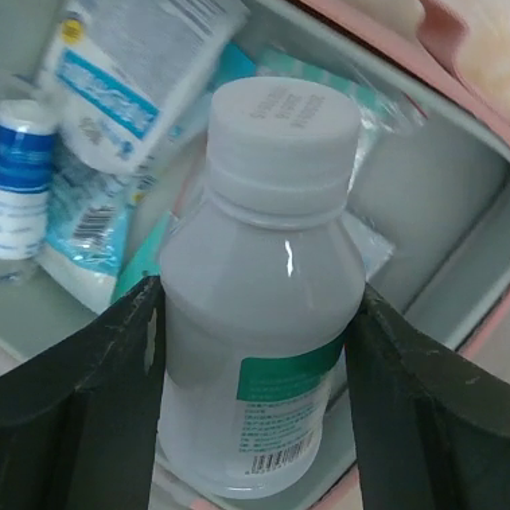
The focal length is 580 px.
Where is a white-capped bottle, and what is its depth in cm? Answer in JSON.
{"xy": [267, 249], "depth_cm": 11.1}
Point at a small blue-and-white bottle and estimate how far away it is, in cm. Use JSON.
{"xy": [14, 189], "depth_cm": 29.1}
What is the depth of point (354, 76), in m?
0.270
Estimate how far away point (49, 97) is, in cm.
30.0
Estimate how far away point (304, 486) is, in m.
0.269
